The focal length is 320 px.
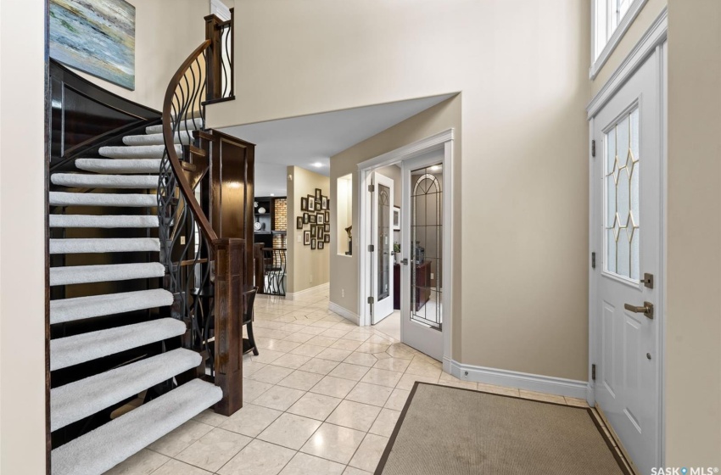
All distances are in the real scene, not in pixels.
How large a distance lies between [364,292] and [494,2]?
3.37 meters

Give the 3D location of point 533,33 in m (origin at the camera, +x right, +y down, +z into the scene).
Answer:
(1.36, -1.61, 2.49)

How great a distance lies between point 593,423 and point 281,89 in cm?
390

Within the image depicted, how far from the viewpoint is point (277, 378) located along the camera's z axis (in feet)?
9.02

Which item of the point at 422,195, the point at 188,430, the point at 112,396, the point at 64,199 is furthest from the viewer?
the point at 422,195

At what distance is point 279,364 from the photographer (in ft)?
10.1

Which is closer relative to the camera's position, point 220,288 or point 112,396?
point 112,396

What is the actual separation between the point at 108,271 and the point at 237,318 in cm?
94

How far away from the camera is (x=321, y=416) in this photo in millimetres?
2168

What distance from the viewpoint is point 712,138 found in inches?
23.4

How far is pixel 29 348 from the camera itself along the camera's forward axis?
91 centimetres

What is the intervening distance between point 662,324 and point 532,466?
0.99 metres

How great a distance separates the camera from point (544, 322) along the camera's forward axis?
8.20ft

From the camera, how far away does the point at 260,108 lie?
3488mm

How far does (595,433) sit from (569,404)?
1.17 feet

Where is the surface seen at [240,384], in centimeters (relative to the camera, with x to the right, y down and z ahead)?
(-85, 104, 223)

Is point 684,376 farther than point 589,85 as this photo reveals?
No

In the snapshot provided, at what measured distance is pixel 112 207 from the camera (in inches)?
129

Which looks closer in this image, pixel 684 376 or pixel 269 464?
pixel 684 376

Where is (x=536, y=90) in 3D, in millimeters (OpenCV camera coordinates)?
(1384, -1157, 2492)

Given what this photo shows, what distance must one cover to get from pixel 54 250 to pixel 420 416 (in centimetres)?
270

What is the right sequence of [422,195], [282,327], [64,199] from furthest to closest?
[282,327]
[422,195]
[64,199]

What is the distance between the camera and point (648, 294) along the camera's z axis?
1.54 meters
